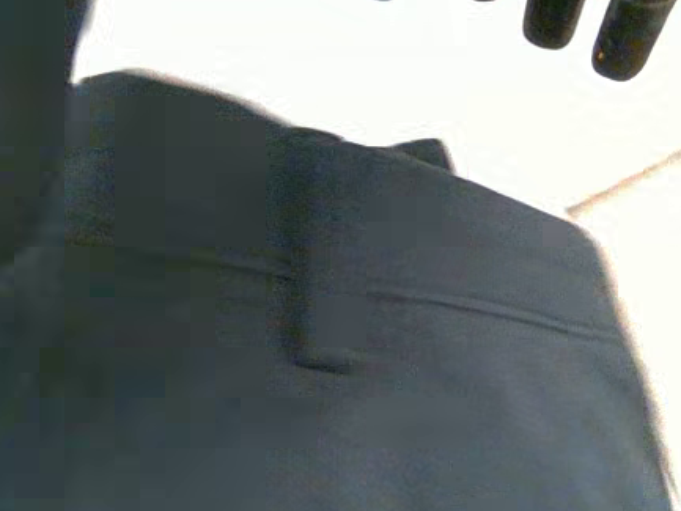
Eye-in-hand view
The spot at pixel column 560, row 147 vs the spot at pixel column 670, row 374: is the first one farther from the camera? Write 1 for yes and 0 for no. 1
What's the depth of the spot at pixel column 648, row 351 in this frame in inches? 27.9 inches
Under 10 inches from the camera, the spot at pixel column 677, row 335? Write 1 for yes and 0 for no. 0
Guess how far the spot at pixel column 670, row 206 is from the lens. Report lengths in inches. 30.4 inches
What's the distance to the spot at pixel column 614, row 93 from the camera position in inches? 28.8 inches
Say the depth of the spot at pixel column 615, row 136. Report lengths in inches. 30.8 inches
